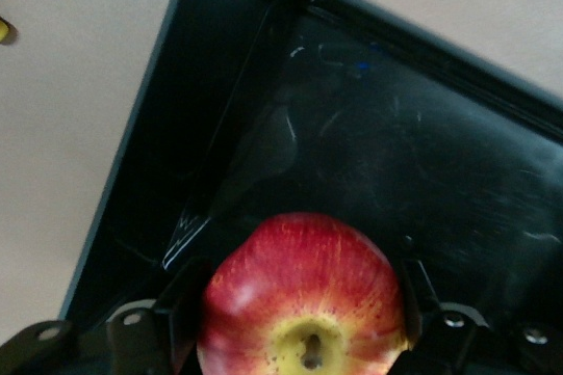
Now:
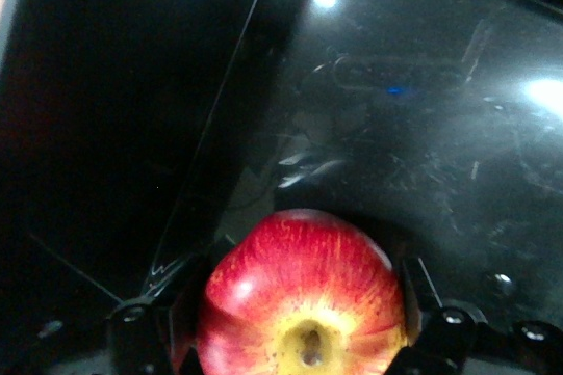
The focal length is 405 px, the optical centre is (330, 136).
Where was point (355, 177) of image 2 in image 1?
[313, 174]
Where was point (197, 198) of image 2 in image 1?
[206, 189]
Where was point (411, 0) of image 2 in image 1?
[349, 63]
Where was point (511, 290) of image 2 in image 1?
[412, 244]
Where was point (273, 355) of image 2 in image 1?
moved
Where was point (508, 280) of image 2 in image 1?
[410, 239]
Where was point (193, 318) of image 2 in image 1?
on the gripper
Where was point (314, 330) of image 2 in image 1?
moved
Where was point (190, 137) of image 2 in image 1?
[203, 149]
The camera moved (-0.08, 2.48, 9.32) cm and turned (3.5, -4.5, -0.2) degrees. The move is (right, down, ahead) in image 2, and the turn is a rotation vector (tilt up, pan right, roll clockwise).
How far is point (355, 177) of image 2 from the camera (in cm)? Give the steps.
Same point in image 1: (313, 174)
Lens distortion: small
Without the rotation = (313, 174) rotated by (-3.5, 4.5, 0.2) degrees = (345, 199)
Disparity in y = 199 - 177 = 22 px
Pixels from centre = 199 - 136 = 63 px
Depth = (focal length · move down - pixels from centre · move ahead) / disparity = (405 · 2.48 - 63 · 9.32) / 22 = (1004.4 - 587.16) / 22 = 417.24 / 22 = 19.0 cm
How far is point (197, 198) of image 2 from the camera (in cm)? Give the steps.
Same point in image 1: (206, 189)
Lens distortion: small
Without the rotation = (206, 189) rotated by (-3.5, 4.5, 0.2) degrees = (239, 213)
Disparity in x = 239 - 197 = 42 px
Pixels from centre = 239 - 330 = -91 px
Depth = (focal length · move right - pixels from centre · move ahead) / disparity = (405 · (-0.08) - (-91) · 9.32) / 42 = (-32.4 - (-848.12)) / 42 = 815.72 / 42 = 19.4 cm
